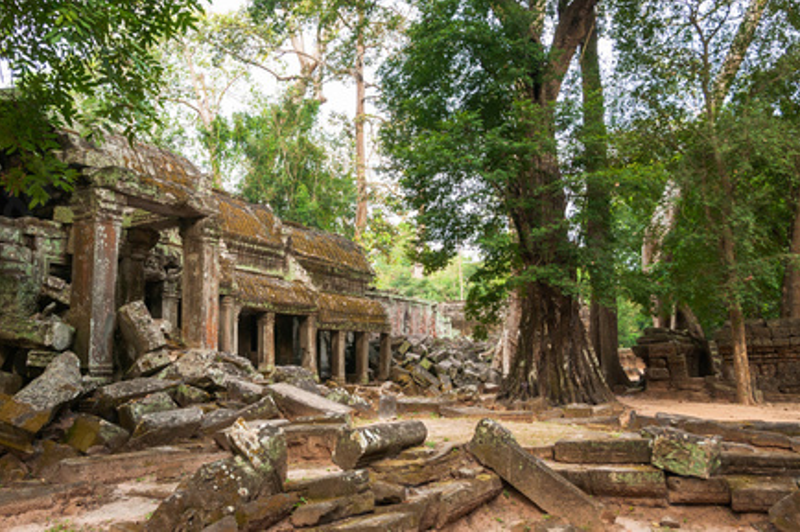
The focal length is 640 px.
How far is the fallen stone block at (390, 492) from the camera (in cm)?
479.7
